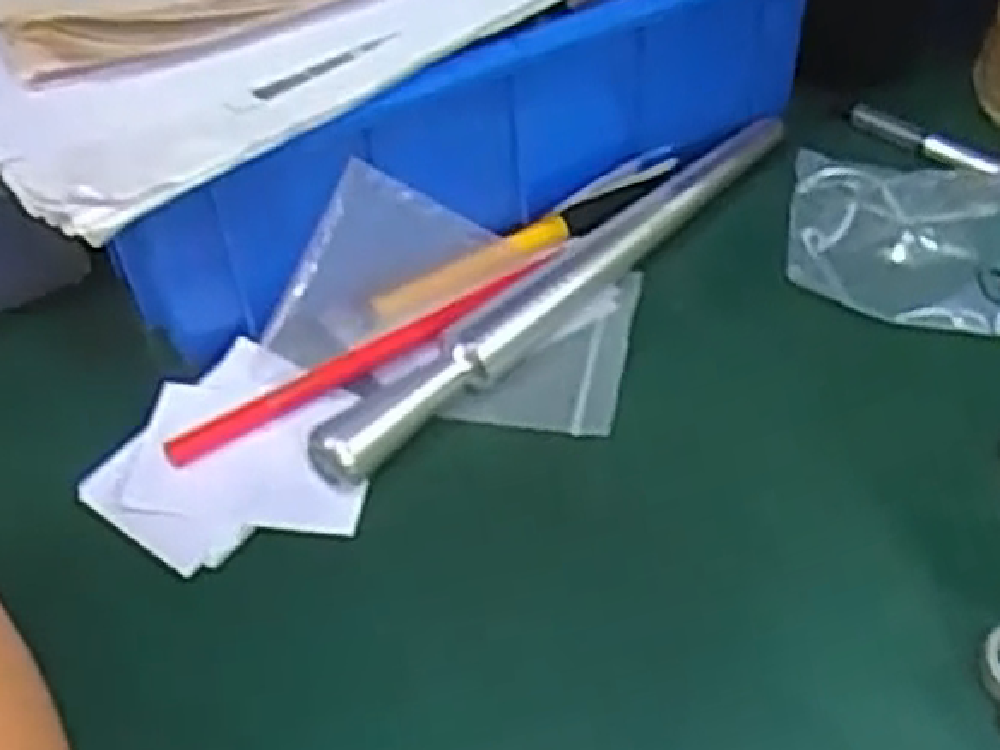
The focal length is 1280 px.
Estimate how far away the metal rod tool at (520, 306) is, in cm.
45.6
